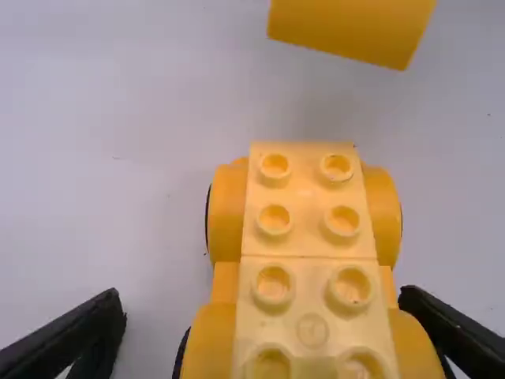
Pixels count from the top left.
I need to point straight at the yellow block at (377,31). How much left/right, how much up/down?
Right by 26 millimetres, up by 75 millimetres.
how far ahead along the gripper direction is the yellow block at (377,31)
8 millimetres.
